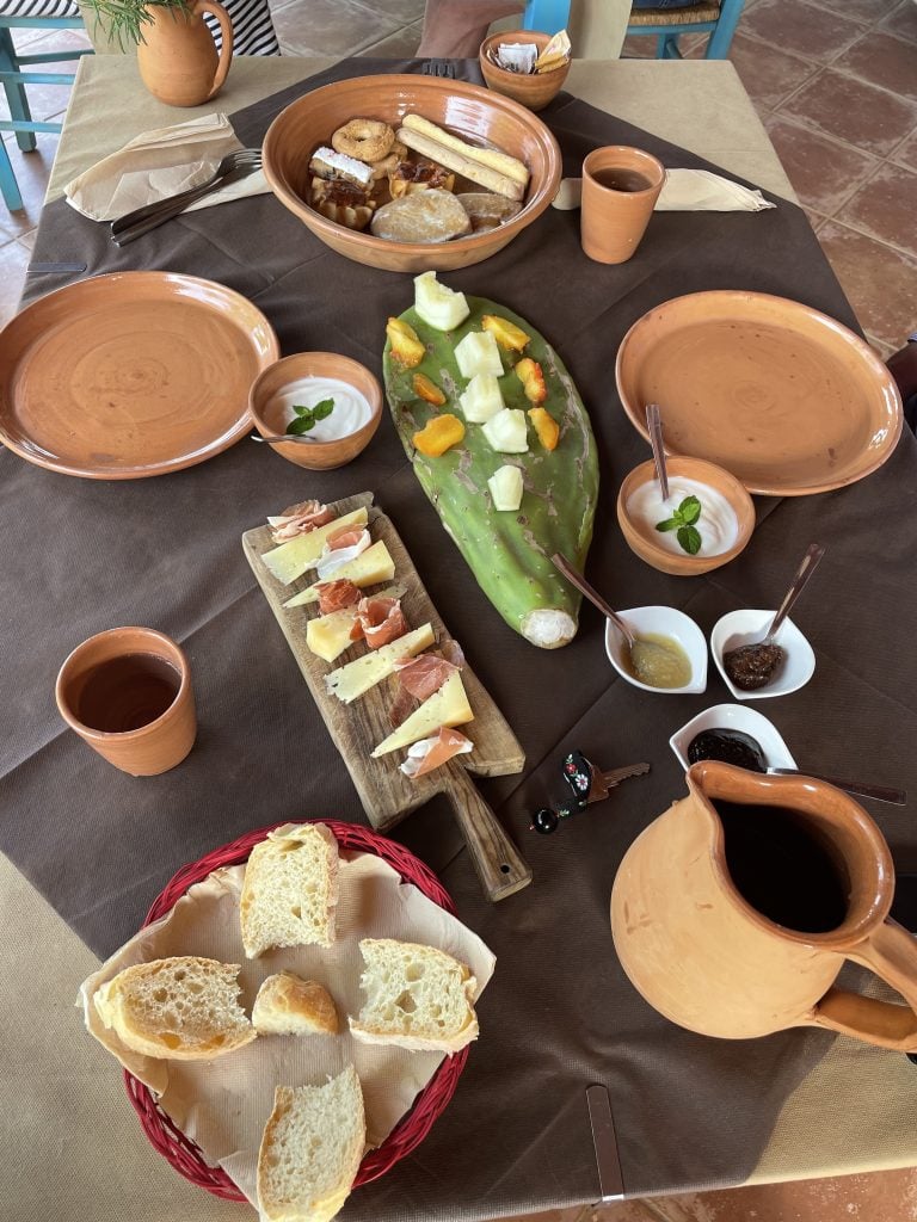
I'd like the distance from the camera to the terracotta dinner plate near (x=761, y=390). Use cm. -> 98.0 centimeters.
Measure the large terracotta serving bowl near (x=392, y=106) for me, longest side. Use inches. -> 12.0 inches.
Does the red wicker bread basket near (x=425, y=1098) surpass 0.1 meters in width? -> Yes.
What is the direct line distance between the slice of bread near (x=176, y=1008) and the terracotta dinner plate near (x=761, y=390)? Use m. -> 0.717 meters.
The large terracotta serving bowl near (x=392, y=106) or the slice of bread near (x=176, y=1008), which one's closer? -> The slice of bread.
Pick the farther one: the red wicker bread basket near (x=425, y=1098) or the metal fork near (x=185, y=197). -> The metal fork.
